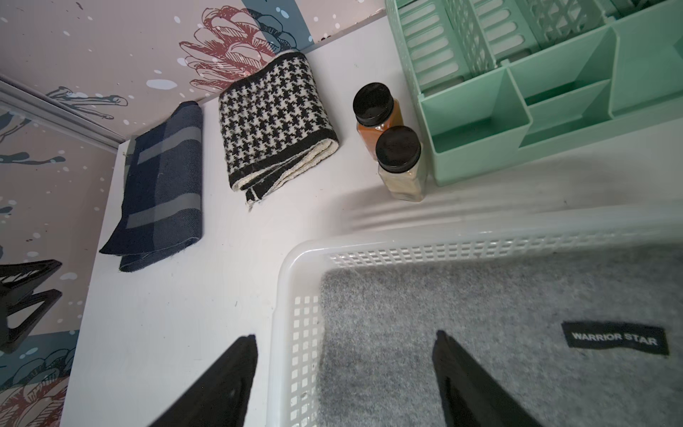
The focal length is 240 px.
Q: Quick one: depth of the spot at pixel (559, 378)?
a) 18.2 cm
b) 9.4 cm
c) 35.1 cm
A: a) 18.2 cm
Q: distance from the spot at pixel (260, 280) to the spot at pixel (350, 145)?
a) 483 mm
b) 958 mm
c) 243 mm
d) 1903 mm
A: c) 243 mm
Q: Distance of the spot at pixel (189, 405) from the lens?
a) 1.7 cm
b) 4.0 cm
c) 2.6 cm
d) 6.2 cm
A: d) 6.2 cm
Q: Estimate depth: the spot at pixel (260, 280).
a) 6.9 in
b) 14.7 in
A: b) 14.7 in
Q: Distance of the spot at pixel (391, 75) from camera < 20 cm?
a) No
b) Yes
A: a) No
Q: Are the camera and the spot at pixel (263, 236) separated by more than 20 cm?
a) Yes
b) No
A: a) Yes
